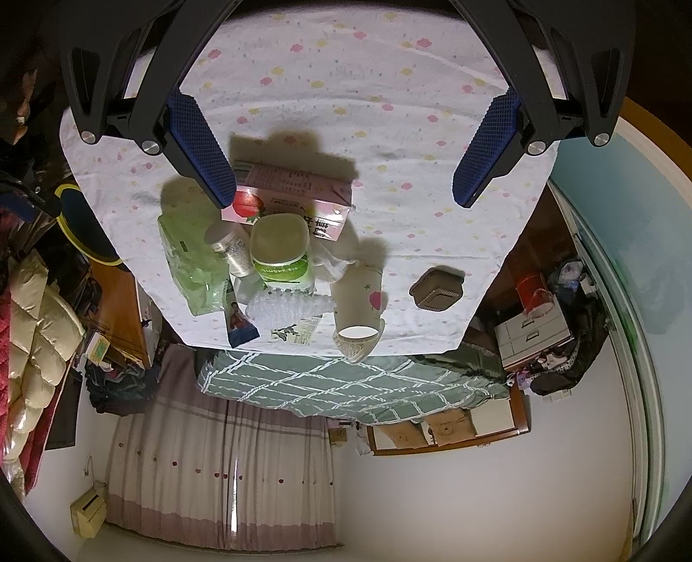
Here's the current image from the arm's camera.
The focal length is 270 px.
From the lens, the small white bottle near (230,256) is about 27.2 centimeters away.
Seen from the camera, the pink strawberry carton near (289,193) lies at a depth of 21.8 centimeters.
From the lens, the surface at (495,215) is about 27.8 centimeters away.
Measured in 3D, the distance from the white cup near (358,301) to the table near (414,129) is 20.4 centimeters.
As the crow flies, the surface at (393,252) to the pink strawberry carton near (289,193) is 16.2 centimeters.
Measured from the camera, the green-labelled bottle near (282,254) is 20.6 centimeters away.
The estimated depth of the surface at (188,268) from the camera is 23.7 centimeters.
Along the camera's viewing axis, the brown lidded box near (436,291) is 35.4 centimeters out.
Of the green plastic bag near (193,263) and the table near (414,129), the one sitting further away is the green plastic bag.
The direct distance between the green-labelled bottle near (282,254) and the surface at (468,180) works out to 15.2 centimeters.
